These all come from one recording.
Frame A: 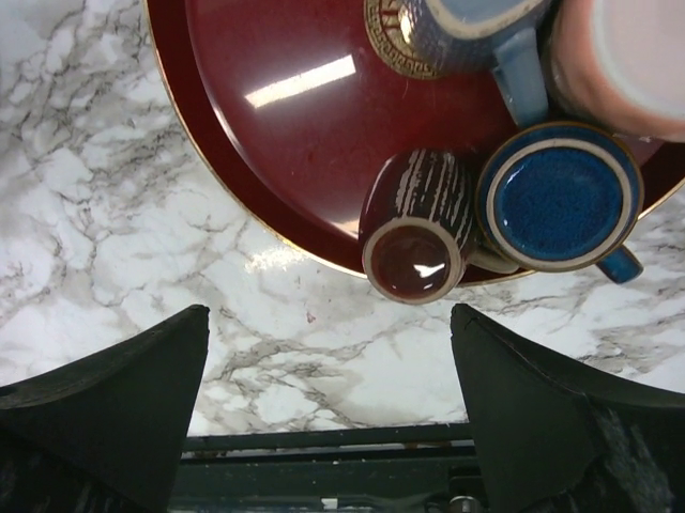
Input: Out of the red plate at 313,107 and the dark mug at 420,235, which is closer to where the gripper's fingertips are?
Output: dark mug
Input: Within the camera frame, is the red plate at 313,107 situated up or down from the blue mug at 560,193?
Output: up
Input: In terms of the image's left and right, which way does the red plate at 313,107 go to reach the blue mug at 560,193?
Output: right
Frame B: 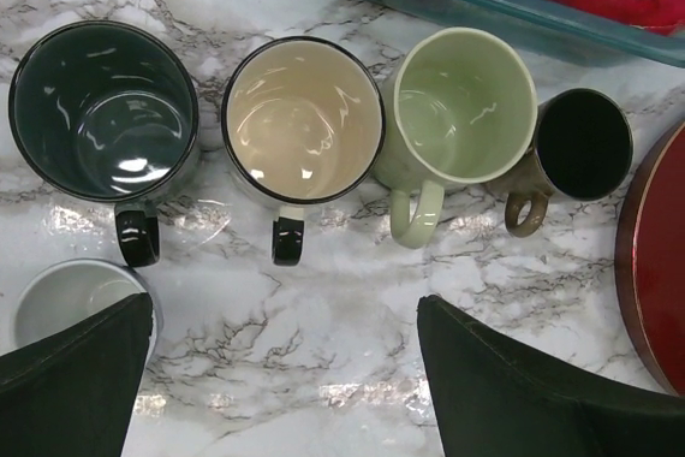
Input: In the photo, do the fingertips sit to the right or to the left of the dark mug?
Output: right
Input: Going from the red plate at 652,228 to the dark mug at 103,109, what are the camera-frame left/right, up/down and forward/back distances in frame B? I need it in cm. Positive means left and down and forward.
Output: [41.2, -7.5, -7.4]
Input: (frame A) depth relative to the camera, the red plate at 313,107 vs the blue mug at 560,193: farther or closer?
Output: farther
